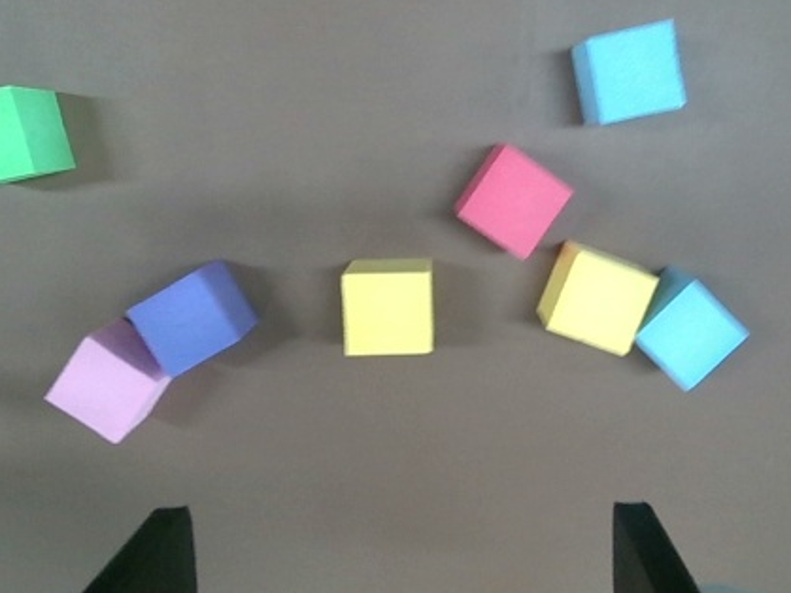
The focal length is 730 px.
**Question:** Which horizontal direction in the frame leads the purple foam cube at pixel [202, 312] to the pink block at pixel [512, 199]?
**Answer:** Right.

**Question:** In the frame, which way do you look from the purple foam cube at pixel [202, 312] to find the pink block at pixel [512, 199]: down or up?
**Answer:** Up.

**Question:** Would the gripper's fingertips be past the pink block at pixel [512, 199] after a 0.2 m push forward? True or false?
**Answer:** False.

